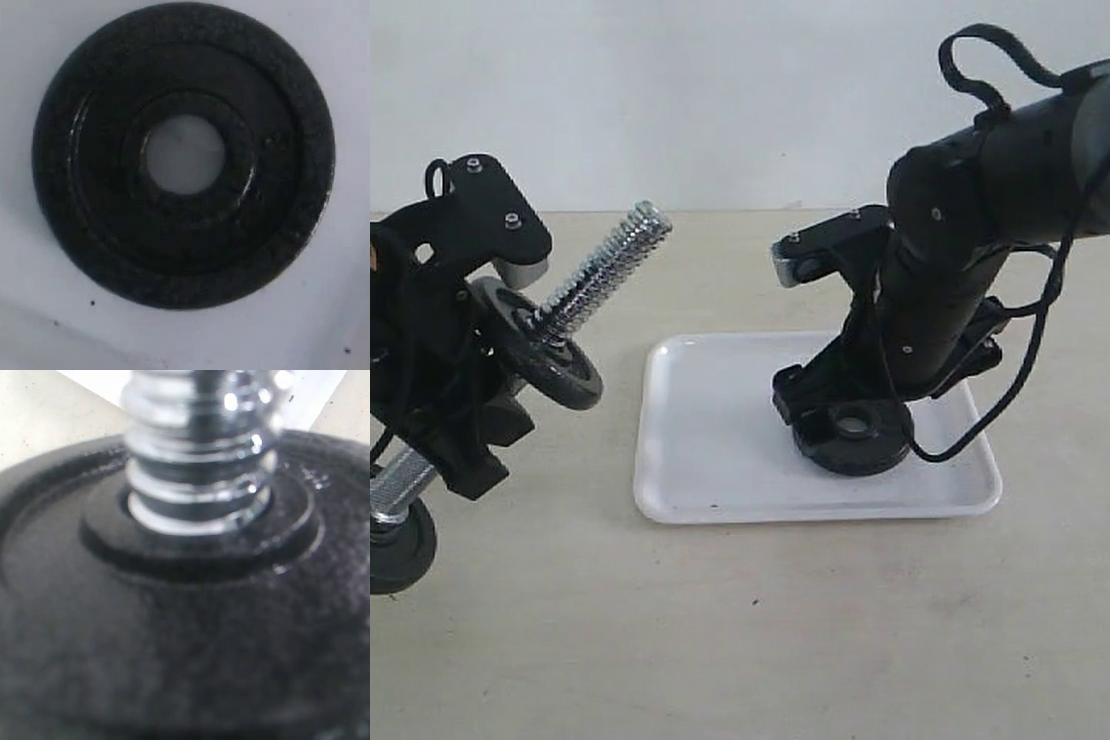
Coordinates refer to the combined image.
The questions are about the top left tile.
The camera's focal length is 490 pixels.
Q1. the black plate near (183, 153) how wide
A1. 3.6 inches.

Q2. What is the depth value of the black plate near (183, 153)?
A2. 6.3 inches.

